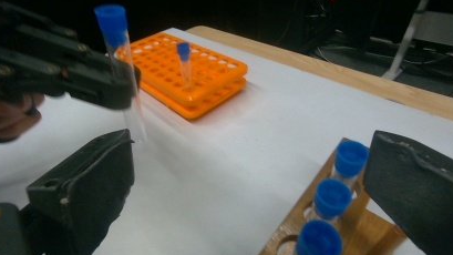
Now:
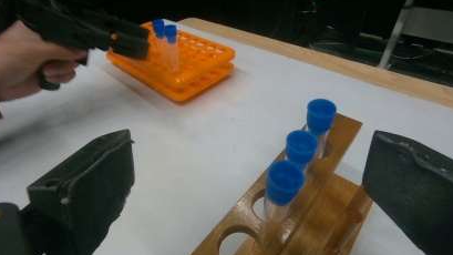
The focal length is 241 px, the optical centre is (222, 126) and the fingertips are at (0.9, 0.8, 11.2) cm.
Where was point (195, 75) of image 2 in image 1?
[208, 92]
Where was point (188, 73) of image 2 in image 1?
[201, 90]
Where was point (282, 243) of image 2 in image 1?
out of view
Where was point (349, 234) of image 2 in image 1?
out of view
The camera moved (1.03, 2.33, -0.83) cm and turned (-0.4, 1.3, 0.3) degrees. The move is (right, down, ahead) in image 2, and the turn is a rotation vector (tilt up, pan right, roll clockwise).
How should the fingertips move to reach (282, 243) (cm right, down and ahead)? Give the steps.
In image 1: out of view, so can't triangulate
Depth by eye ~ 12.5 cm
Right of the camera = (x - centre x) * depth / focal length = (282 - 222) * 12.5 / 241 = 3.1 cm
Down from the camera = (y - centre y) * depth / focal length = (243 - 126) * 12.5 / 241 = 6.1 cm
From the fingertips = (right, down, depth) - fingertips = (3.1, 6.1, 12.5) - (0.9, 0.8, 11.2) = (2.2, 5.3, 1.3) cm
Is that point where the fingertips would close? no
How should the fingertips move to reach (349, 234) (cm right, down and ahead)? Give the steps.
In image 1: out of view, so can't triangulate
Depth by eye ~ 15.1 cm
Right of the camera = (x - centre x) * depth / focal length = (349 - 222) * 15.1 / 241 = 8.0 cm
Down from the camera = (y - centre y) * depth / focal length = (234 - 126) * 15.1 / 241 = 6.8 cm
From the fingertips = (right, down, depth) - fingertips = (8.0, 6.8, 15.1) - (0.9, 0.8, 11.2) = (7.1, 6.0, 3.9) cm
Is that point where the fingertips would close? no
